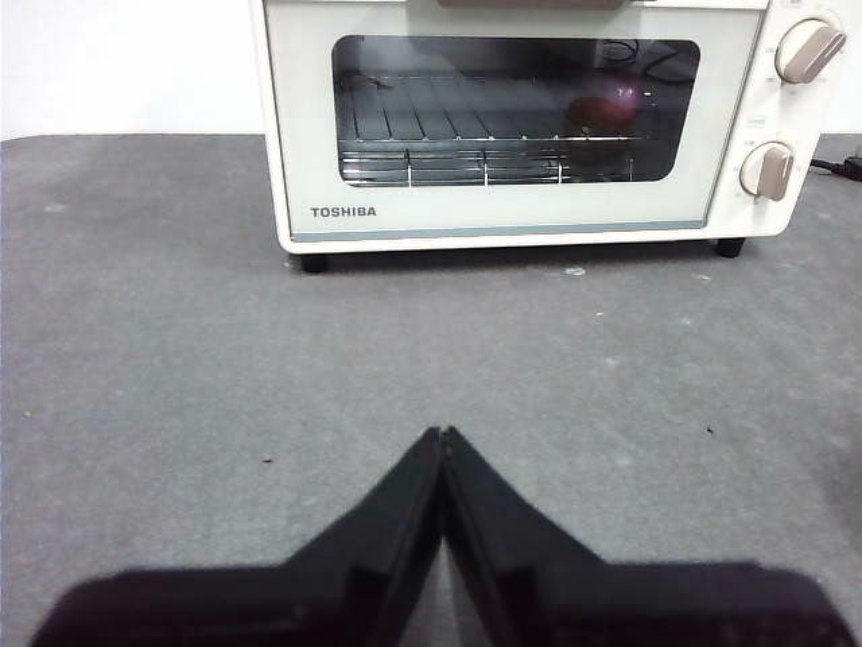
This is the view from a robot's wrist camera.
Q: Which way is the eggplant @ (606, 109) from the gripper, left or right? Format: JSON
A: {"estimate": "right"}
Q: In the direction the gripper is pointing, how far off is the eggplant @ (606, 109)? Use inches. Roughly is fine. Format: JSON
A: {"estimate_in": 12}
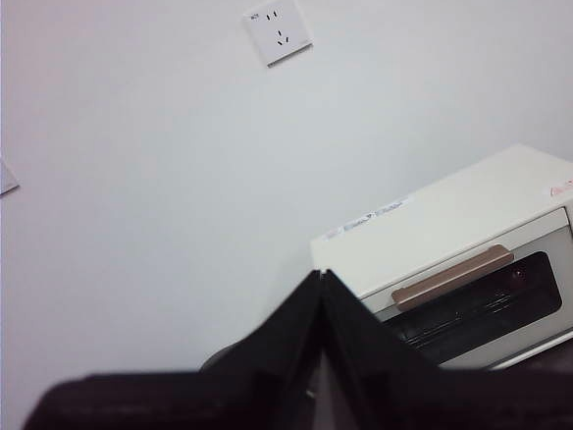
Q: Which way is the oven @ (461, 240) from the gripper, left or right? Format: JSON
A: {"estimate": "right"}
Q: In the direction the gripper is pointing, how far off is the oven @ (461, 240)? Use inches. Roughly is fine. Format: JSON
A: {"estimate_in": 14}
